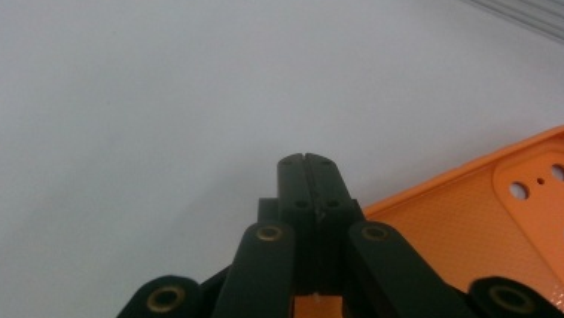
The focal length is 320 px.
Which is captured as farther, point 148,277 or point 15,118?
point 15,118

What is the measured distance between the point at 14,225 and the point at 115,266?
0.039 meters

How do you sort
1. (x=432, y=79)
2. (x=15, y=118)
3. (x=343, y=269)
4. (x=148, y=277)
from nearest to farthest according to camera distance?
(x=343, y=269), (x=148, y=277), (x=15, y=118), (x=432, y=79)

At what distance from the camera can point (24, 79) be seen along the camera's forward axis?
0.133 m

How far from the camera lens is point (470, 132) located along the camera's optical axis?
14.0 centimetres

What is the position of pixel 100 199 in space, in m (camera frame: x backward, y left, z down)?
(-0.115, 0.066, 0.015)

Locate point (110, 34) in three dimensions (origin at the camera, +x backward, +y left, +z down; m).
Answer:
(-0.148, 0.080, -0.058)

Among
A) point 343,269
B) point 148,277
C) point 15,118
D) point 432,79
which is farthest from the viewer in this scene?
point 432,79

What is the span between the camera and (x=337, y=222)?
2.61 inches

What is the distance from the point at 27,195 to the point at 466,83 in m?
0.188

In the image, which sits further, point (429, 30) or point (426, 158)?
point (429, 30)

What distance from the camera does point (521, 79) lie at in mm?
156

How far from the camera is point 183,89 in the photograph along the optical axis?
0.138 m

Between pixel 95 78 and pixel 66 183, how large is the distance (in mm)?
49

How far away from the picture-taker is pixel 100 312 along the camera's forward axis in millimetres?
99

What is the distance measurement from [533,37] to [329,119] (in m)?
0.122

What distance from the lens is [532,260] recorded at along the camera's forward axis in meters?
0.111

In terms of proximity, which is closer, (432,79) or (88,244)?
(88,244)

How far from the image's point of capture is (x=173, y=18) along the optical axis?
0.509 ft

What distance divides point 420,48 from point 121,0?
14.9 cm

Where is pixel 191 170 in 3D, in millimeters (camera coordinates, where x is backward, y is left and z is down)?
(-122, 35, 4)

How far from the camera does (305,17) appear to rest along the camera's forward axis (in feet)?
0.534

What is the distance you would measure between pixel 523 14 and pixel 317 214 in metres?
0.185
